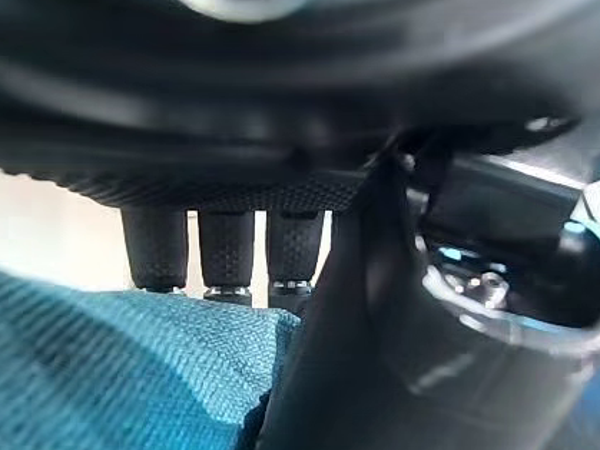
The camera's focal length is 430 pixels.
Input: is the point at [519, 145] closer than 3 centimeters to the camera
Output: no
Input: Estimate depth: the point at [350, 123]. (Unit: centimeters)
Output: Maybe 6.2 centimeters.
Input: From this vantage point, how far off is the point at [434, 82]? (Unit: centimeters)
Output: I'd say 5.8 centimeters.
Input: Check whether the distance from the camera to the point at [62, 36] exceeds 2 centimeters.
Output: yes
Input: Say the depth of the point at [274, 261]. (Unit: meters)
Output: The depth is 0.140 meters.
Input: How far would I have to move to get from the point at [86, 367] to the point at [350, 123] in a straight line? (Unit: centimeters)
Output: Looks like 6.5 centimeters.
